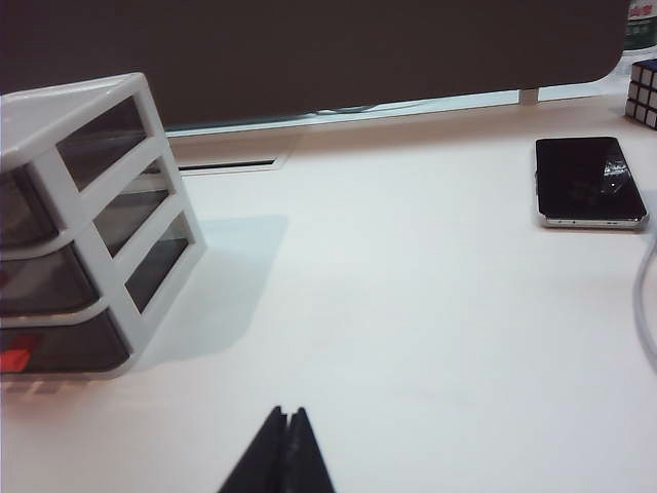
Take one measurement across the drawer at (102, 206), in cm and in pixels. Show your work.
Real size ≈ 21.0 cm
Endpoints: (102, 79), (102, 374)
Size in the image = 374 - 79 = 295 px
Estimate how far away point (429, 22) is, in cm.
56.8
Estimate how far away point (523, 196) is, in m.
0.433
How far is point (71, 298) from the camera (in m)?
0.285
